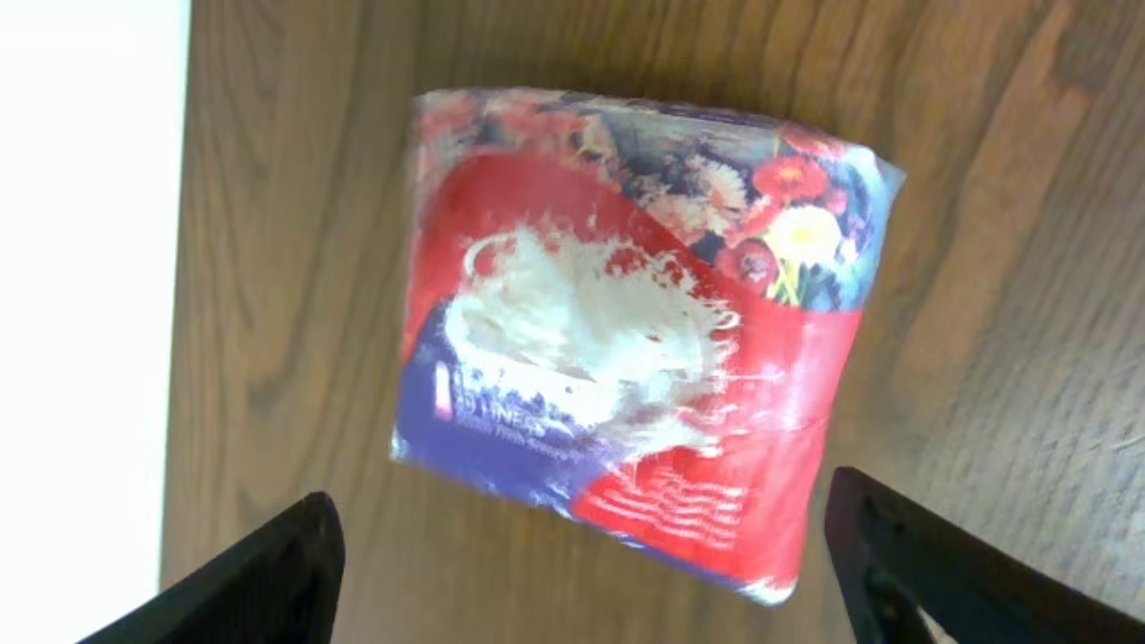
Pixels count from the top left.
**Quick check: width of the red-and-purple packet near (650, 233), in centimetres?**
12.0

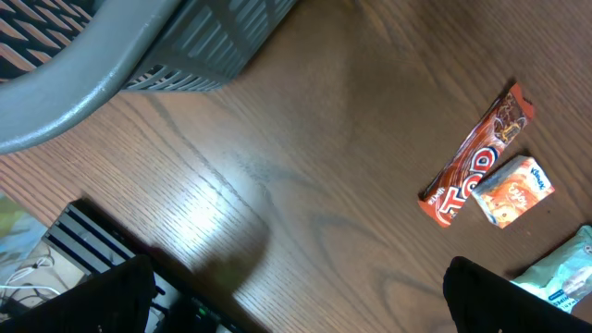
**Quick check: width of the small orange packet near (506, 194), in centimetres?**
5.2

